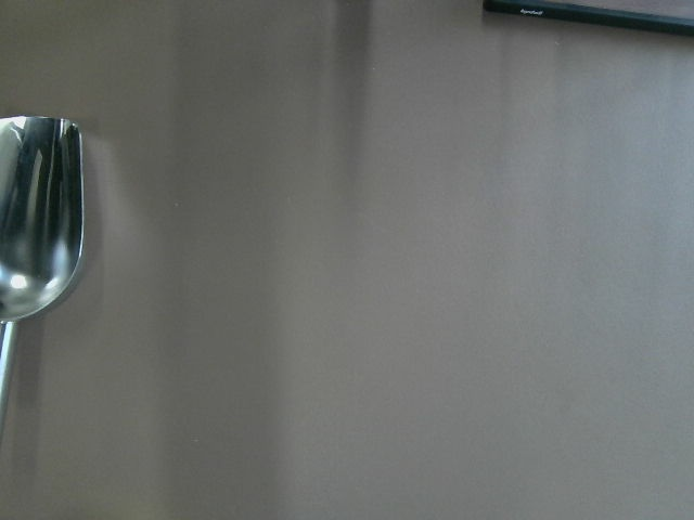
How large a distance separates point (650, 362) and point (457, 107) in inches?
9.49

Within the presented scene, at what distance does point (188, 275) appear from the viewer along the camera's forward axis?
0.373 meters

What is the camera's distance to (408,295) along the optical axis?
375mm

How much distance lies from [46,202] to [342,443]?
0.909 feet

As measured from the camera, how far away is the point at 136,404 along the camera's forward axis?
37.8 centimetres

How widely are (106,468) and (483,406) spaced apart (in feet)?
0.948

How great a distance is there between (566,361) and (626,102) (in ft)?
0.645

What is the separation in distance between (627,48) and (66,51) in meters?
0.409

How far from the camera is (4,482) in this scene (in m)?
0.380

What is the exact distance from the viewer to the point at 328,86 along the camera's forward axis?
36.6 cm

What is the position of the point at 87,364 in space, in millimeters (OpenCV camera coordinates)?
(-196, 80, 376)

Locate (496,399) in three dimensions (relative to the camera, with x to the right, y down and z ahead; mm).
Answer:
(112, 107, 379)

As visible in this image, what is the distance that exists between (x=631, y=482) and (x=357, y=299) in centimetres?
25.4

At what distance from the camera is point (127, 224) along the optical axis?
371mm

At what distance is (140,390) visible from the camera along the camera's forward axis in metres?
0.377

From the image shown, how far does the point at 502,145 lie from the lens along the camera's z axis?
1.211 ft

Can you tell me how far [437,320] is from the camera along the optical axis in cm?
37.6

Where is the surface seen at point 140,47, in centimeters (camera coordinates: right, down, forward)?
(-15.1, -15.4, 36.4)
